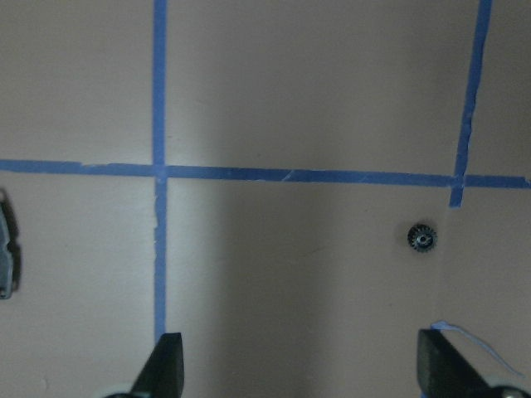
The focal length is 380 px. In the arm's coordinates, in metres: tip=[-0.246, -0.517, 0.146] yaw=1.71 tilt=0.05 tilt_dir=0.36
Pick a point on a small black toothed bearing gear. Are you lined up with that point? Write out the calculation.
Small black toothed bearing gear: at (421, 235)
Where the gripper would land: (282, 238)
Gap right in the image: about 0.113 m
Gap up in the image: about 0.001 m
Image right, in the arm's axes = (cos(yaw), sin(yaw)) = (cos(1.71), sin(1.71)) = (-0.139, 0.990)
Image up, in the arm's axes = (-sin(yaw), cos(yaw)) = (-0.990, -0.139)
Move = gap right * image right + gap up * image up = 0.113 * (-0.139, 0.990) + 0.001 * (-0.990, -0.139) = (-0.017, 0.112) m
New position = tip + move = (-0.246, -0.517) + (-0.017, 0.112) = (-0.263, -0.405) m
Distance to move = sqrt((-0.017)^2 + 0.112^2) = 0.113 m
Lined up (within 0.02 m)? 0.113 >= 0.02, so no
